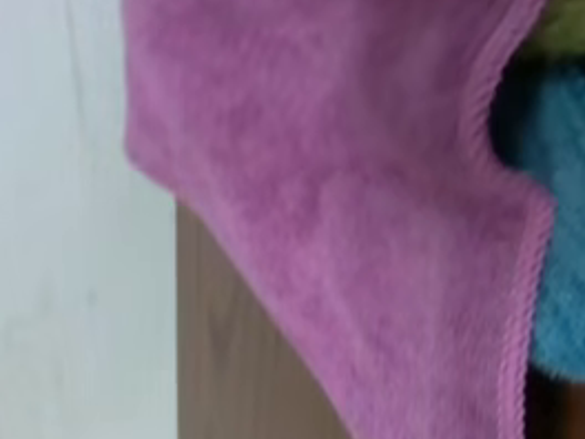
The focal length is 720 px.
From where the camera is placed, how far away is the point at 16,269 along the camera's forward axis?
1.435ft

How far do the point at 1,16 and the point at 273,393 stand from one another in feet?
0.830

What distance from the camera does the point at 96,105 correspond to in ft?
1.393

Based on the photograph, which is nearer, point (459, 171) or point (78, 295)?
point (459, 171)

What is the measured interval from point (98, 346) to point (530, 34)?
405 millimetres

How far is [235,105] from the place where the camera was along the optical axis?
18.3cm

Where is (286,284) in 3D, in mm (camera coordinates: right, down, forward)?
(-1, 19, 210)

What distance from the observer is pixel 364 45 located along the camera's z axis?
14.5 cm

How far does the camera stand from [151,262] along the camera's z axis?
0.457m

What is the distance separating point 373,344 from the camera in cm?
18.6

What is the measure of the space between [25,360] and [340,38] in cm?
37.1

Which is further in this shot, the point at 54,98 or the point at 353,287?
the point at 54,98

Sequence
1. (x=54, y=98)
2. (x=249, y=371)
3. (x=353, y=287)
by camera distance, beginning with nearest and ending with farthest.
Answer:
(x=353, y=287)
(x=249, y=371)
(x=54, y=98)

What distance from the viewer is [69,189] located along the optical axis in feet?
1.422

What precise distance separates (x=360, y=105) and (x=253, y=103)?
0.119 feet

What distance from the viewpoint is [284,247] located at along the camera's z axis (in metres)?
0.201

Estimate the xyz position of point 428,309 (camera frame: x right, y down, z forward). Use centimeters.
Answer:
(3.1, 2.0, 15.8)

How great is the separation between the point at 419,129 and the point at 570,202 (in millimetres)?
31

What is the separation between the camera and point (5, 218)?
1.402 feet

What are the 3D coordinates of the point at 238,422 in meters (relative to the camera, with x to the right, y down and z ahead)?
(-0.026, 0.100, 0.350)

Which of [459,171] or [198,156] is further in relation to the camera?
[198,156]

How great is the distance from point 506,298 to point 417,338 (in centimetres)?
4.0

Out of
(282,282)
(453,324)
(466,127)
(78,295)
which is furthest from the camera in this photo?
(78,295)
